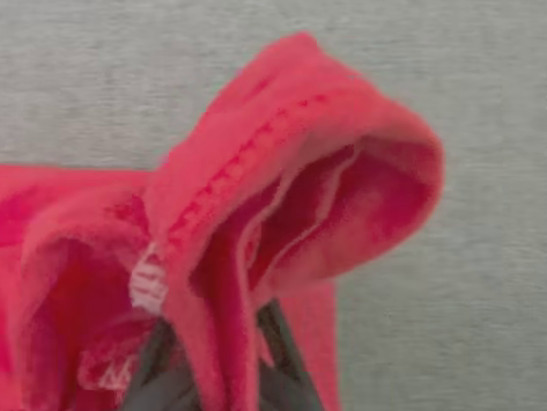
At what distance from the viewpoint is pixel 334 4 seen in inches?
8.69

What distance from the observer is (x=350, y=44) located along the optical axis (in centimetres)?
21.6

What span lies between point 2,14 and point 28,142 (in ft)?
0.180

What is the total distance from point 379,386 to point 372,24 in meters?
0.129

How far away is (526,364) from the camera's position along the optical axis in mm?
192

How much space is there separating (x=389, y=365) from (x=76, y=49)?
15.4 cm

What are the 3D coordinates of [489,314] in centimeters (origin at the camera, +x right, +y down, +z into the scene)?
(6.9, 3.5, 19.5)

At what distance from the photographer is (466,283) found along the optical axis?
197 millimetres

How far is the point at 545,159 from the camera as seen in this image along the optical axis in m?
0.211

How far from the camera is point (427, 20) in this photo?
22.3 centimetres

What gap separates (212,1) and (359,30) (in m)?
0.056

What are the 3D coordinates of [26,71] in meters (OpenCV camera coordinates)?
(-0.091, -0.049, 0.200)

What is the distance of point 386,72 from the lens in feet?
0.703

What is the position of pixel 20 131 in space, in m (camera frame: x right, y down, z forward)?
(-0.090, -0.026, 0.194)

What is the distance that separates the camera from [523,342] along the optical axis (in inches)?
7.61

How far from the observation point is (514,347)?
193mm

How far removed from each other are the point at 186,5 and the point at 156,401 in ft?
0.575
